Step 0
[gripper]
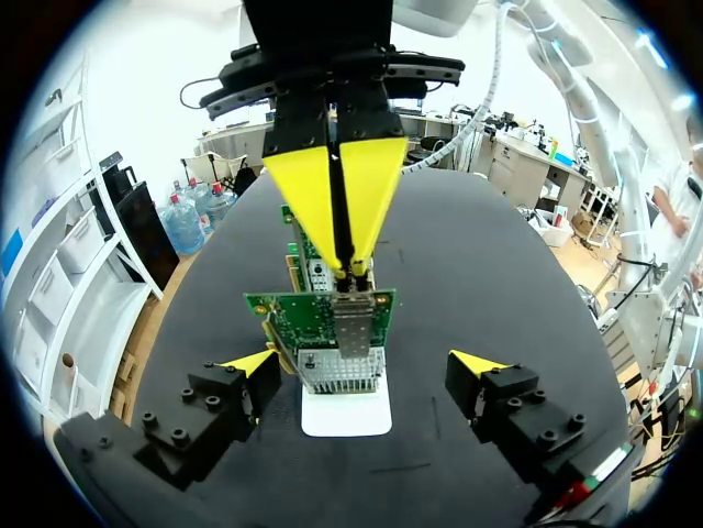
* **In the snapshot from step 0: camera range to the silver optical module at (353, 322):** 3.6in.
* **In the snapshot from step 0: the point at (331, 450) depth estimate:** 6.1in.
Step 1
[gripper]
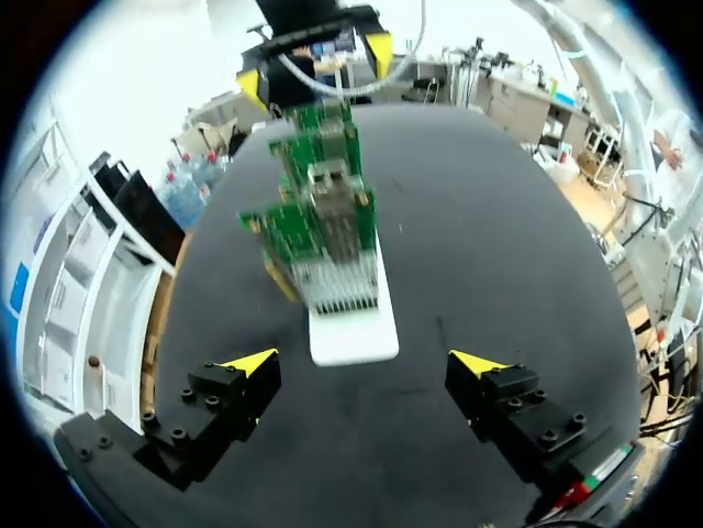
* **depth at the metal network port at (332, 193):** 3.2in.
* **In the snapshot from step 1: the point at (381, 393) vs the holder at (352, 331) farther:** The holder at (352, 331).
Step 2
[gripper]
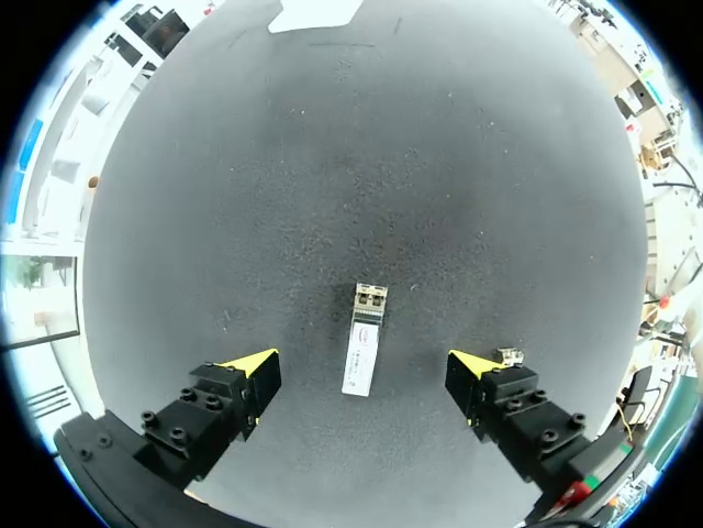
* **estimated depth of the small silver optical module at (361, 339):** 4.0in.
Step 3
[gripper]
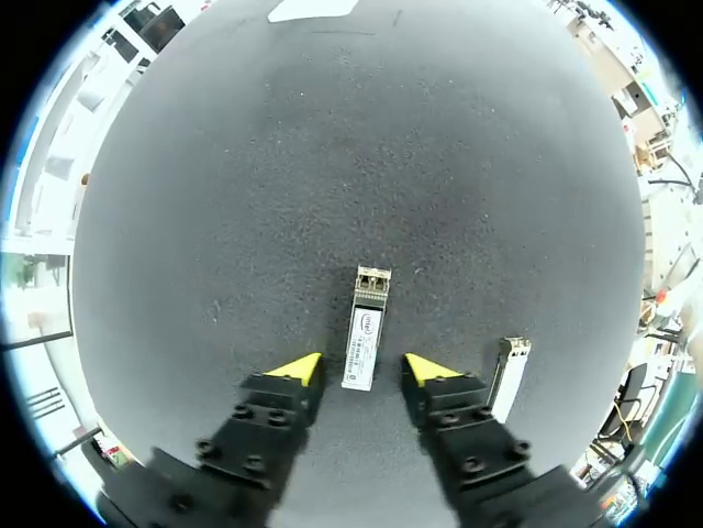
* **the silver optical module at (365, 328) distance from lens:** 3.7in.
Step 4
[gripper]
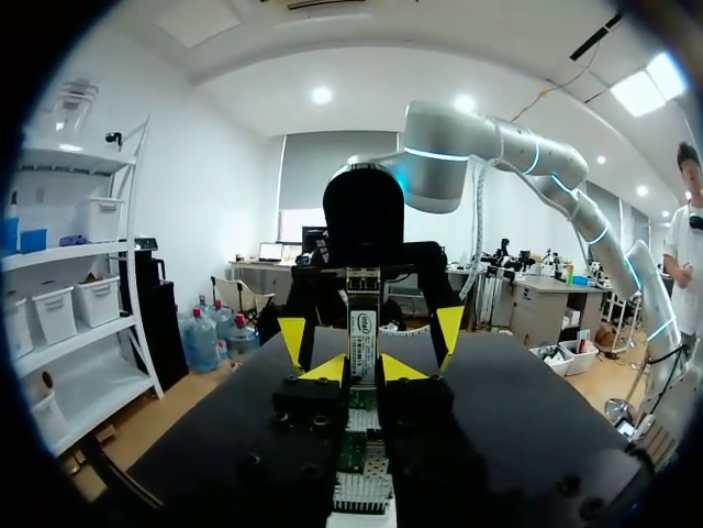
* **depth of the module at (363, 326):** 4.0in.
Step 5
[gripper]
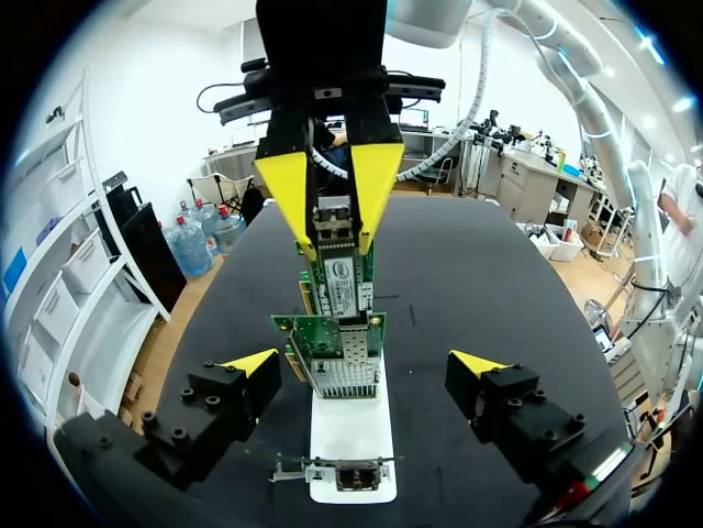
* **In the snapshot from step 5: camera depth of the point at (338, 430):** 7.4in.
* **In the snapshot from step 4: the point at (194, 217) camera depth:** 69.4in.
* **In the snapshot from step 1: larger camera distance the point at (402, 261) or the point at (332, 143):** The point at (402, 261).
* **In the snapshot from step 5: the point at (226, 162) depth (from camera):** 93.3in.
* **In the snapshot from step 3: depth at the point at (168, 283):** 4.0in.
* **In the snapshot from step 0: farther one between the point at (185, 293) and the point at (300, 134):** The point at (185, 293).
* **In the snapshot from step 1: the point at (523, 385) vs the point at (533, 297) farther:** The point at (533, 297).
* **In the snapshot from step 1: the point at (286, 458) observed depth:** 5.9in.
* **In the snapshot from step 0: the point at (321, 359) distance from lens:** 5.1in.
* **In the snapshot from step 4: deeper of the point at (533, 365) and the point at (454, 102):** The point at (454, 102).
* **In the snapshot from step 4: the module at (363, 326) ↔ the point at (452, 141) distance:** 10.9in.
